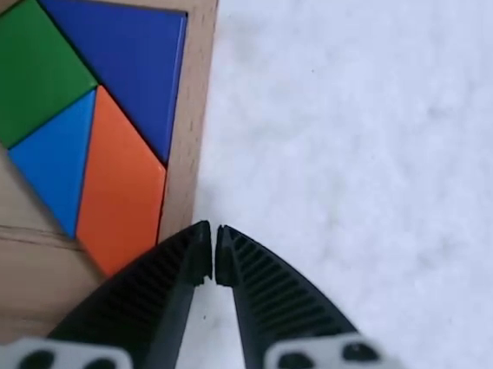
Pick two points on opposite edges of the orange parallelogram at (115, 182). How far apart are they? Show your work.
Actual span ≈ 2.6 cm
Edges: (84, 178), (163, 190)
Span in pixels = √((163 - 84)² + (190 - 178)²) = 80 px
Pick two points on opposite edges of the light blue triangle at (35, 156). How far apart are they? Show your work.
Actual span ≈ 2.5 cm
Edges: (8, 153), (85, 164)
Span in pixels = √((85 - 8)² + (164 - 153)²) = 78 px
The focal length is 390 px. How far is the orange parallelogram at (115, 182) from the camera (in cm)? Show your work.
Depth = focal length × actual span / span in pixels = 390 × 2.6 / 80 = 12.7 cm
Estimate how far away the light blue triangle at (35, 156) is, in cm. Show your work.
Depth = focal length × actual span / span in pixels = 390 × 2.5 / 78 = 12.5 cm
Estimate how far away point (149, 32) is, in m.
0.134
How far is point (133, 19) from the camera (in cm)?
13.4
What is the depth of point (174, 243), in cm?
11.6
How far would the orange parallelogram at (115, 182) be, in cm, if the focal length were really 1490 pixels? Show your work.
Depth = focal length × actual span / span in pixels = 1490 × 2.6 / 80 = 48.4 cm
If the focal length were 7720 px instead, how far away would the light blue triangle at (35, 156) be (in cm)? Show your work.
Depth = focal length × actual span / span in pixels = 7720 × 2.5 / 78 = 247.4 cm
